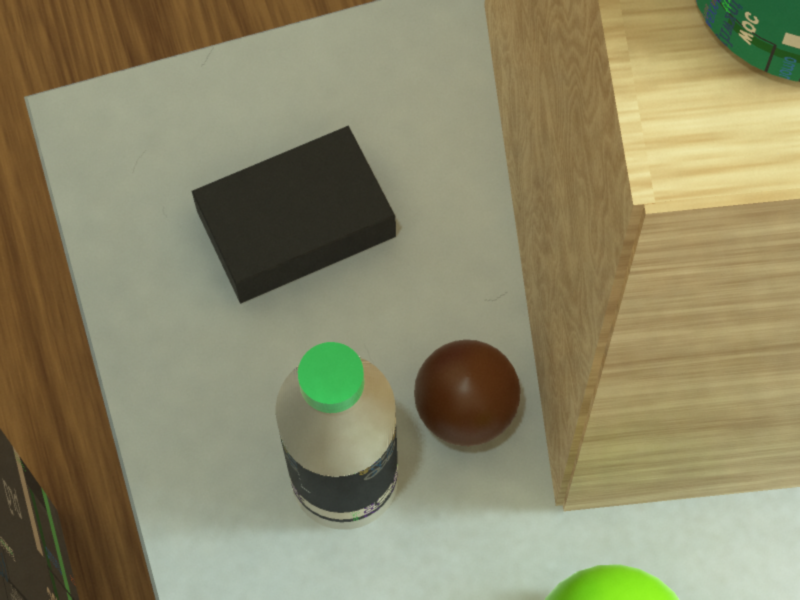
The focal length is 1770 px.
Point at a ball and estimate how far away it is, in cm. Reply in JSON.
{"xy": [467, 392], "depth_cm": 91.3}
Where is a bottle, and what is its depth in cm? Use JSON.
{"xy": [339, 437], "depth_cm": 82.4}
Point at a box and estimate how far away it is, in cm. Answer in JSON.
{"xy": [294, 214], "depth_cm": 98.2}
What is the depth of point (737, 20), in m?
0.602
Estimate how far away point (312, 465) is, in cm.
84.3
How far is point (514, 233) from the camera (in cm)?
100.8
